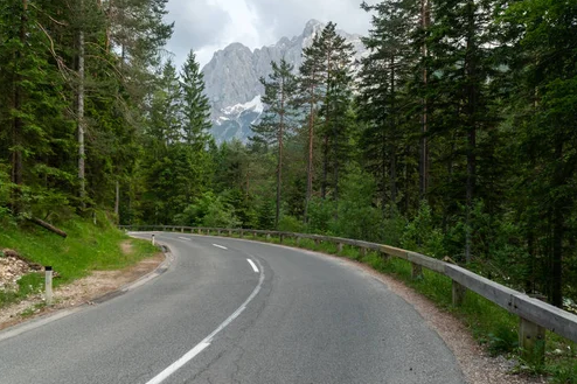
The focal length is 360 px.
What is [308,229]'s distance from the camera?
27.6 m

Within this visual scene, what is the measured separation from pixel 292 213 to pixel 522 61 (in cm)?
3445

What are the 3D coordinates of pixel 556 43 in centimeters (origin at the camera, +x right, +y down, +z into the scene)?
(787, -436, 1124)

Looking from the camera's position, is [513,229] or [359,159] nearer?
[513,229]

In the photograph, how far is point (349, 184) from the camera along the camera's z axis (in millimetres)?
22003

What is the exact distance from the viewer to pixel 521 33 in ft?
44.0

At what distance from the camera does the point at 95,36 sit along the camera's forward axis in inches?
651

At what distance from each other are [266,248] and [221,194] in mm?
30941

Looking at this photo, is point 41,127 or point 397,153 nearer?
point 41,127

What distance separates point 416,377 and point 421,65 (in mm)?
17104

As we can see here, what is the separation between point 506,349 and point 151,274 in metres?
9.85

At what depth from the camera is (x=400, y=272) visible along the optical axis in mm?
11040

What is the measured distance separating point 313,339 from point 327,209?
2047 centimetres

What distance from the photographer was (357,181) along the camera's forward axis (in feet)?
70.9

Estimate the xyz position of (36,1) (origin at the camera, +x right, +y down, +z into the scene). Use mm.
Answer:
(-10020, -7570, 14146)

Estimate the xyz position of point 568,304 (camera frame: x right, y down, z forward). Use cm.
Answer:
(1300, 524, 1752)

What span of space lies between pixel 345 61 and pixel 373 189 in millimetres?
15397

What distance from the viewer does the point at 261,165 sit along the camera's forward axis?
51098mm

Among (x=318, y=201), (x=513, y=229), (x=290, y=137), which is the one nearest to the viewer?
(x=513, y=229)

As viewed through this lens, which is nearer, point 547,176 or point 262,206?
point 547,176

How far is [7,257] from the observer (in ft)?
30.1

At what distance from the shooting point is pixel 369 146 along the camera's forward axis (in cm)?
3013

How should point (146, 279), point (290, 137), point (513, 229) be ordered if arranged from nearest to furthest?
point (146, 279) → point (513, 229) → point (290, 137)
